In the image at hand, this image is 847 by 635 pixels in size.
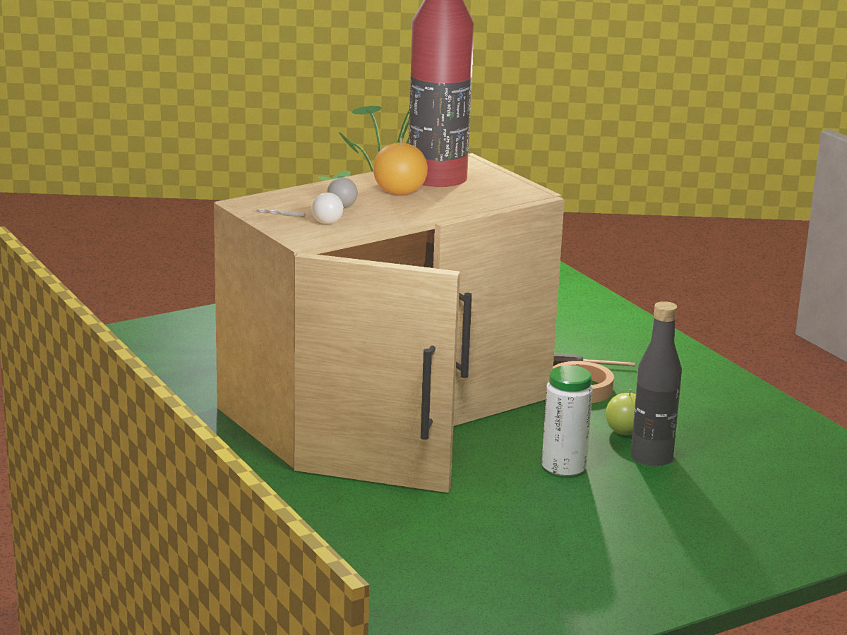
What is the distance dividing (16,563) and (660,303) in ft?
3.946

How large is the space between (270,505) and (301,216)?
1.914 ft

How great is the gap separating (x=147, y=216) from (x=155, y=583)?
3150mm

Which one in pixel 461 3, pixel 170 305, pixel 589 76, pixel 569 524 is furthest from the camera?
pixel 589 76

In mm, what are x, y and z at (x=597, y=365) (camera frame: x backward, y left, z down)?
(-2751, -267, 74)

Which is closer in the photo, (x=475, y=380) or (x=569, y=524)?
(x=569, y=524)

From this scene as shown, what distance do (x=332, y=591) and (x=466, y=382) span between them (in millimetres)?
741

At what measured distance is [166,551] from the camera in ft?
7.586

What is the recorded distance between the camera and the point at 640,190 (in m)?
5.537

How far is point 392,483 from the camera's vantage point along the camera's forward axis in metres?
2.429

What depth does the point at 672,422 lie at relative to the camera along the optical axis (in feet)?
8.170

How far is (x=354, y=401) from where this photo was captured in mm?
2394

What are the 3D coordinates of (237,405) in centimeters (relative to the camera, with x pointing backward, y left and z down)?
(-257.4, 26.7, 12.6)

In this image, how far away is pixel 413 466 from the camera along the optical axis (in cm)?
241.1

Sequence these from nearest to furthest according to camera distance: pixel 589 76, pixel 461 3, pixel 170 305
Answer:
1. pixel 461 3
2. pixel 170 305
3. pixel 589 76

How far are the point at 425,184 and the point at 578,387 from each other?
0.397 m

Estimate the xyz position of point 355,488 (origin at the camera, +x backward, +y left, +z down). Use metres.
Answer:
(-2.422, 0.092, 0.231)

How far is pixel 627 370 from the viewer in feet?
9.178

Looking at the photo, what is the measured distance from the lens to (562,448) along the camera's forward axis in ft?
8.035

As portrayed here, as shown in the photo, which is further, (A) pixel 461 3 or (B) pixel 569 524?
(A) pixel 461 3

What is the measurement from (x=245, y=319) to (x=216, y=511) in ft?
1.410

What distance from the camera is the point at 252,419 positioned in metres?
2.543

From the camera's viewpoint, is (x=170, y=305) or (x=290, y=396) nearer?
(x=290, y=396)
